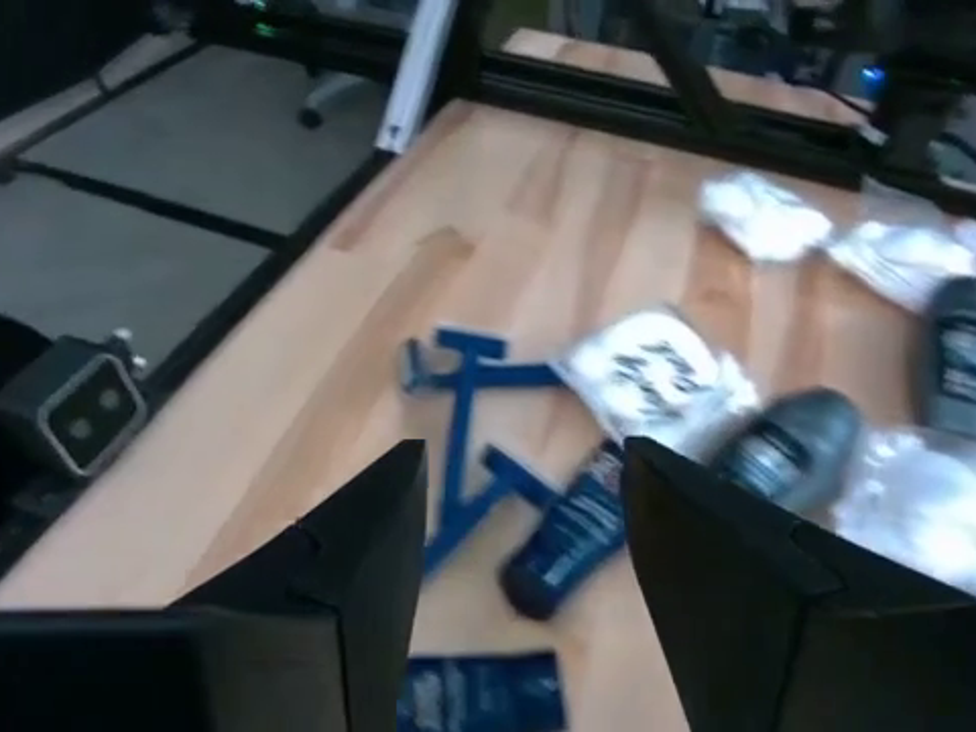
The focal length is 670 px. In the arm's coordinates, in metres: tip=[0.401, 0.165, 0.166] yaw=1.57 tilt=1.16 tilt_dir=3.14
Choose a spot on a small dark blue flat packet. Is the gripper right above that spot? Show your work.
Small dark blue flat packet: pixel (474, 688)
Going straight down, the gripper lands: below the image
Error right in the image ≈ -0.009 m
Error up in the image ≈ 0.028 m
Image right, in the arm's axes = (cos(yaw), sin(yaw)) = (cos(1.57), sin(1.57)) = (0.001, 1.000)
Image up, in the arm's axes = (-sin(yaw), cos(yaw)) = (-1.000, 0.001)
Move = error right * image right + error up * image up = -0.009 * (0.001, 1.000) + 0.028 * (-1.000, 0.001) = (-0.028, -0.009) m
Goal = tip + move = (0.401, 0.165) + (-0.028, -0.009) = (0.373, 0.156) m
Length of the move = sqrt((-0.028)^2 + (-0.009)^2) = 0.029 m
Lined up (within 0.02 m)? 0.029 >= 0.02, so no
